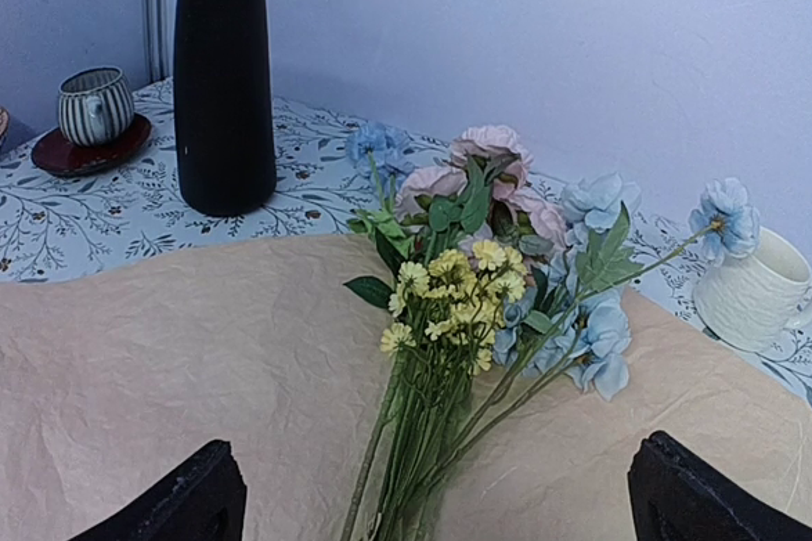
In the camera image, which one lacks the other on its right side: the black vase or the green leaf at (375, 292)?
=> the green leaf
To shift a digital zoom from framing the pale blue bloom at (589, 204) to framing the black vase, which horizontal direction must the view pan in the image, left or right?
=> left
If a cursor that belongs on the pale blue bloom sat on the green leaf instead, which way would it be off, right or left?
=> left
